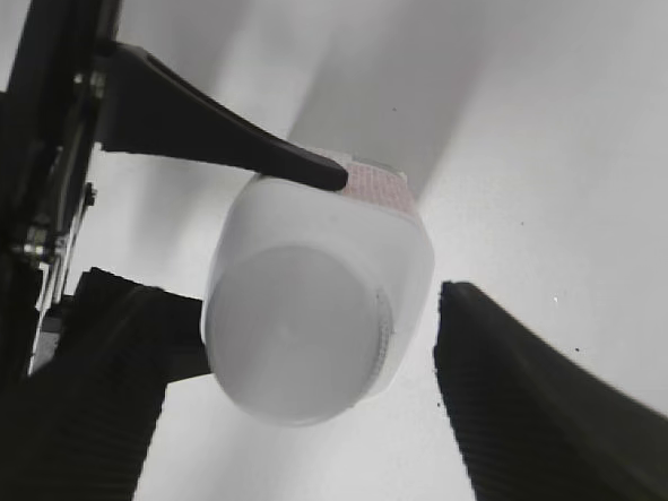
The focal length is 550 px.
**I want to know the distance between the gripper fingertips and the bottle seen at column 320, row 277. Measure in meters.**
about 0.01m

